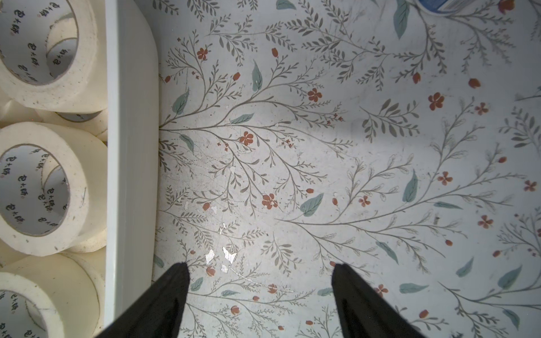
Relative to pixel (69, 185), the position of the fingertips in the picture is lower.
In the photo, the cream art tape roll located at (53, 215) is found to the left of the gripper.
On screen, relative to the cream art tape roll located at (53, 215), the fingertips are lower.
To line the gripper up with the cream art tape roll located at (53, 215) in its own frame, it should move 0.234 metres to the left and 0.051 metres down.
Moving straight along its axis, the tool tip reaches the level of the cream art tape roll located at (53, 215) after 0.100 metres.
